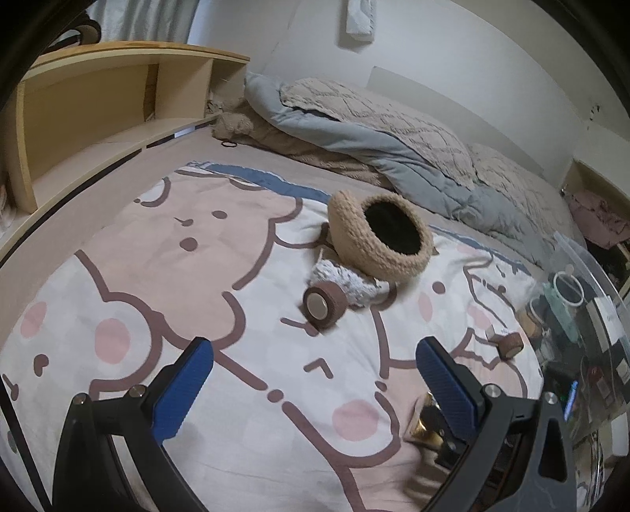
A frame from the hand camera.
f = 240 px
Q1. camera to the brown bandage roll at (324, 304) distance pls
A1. 10 inches.

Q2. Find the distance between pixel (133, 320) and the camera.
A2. Pixel (133, 320) sits about 7 inches away.

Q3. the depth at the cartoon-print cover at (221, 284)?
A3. 10 inches or so.

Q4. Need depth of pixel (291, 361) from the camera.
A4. Approximately 9 inches.

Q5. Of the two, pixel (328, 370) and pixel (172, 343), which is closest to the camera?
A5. Pixel (172, 343) sits closer.

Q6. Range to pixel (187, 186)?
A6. About 14 inches from the camera.

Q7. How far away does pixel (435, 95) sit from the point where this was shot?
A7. 31 inches or so.

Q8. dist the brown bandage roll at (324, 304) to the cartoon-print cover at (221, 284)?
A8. It comes to 5 inches.

